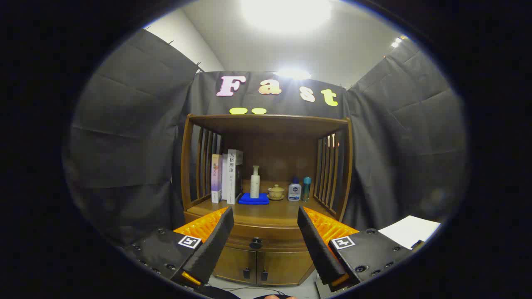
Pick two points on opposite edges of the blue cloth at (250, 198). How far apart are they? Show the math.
Real size ≈ 12.4 cm
Opposite edges: (240, 198), (268, 198)
Apparent size = 268 − 240 = 28 px
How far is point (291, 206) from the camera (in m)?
0.552
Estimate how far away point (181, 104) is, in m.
0.969
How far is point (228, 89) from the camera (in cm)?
118.7
